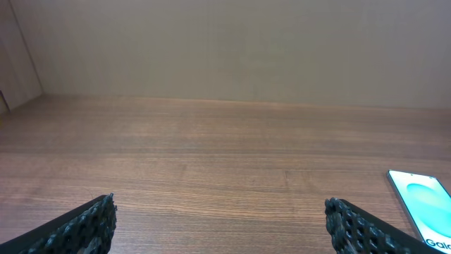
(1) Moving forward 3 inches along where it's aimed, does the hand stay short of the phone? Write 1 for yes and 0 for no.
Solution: 1
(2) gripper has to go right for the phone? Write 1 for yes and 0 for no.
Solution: 1
